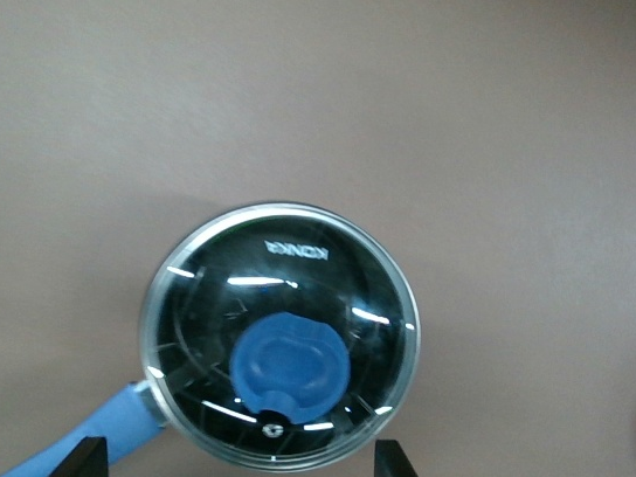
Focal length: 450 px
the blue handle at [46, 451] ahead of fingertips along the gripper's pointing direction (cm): 11
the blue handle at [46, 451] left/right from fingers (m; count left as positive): 0.13
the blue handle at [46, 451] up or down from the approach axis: down
